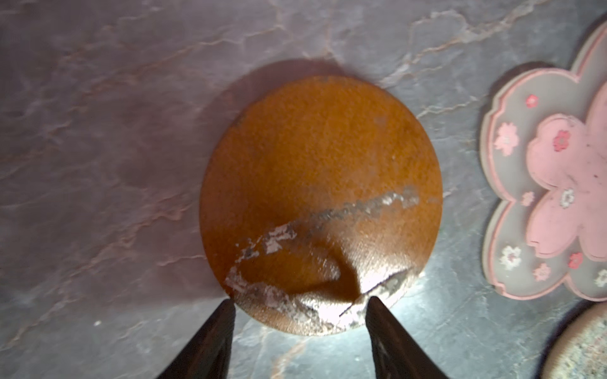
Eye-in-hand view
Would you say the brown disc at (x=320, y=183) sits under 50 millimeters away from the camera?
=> no
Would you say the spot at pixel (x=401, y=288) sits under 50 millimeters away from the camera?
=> no
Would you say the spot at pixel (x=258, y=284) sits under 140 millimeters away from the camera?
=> yes
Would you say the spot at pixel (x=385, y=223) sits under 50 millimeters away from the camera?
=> no
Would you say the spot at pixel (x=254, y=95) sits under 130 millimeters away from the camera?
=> yes
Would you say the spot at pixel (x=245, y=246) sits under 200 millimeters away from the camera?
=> yes
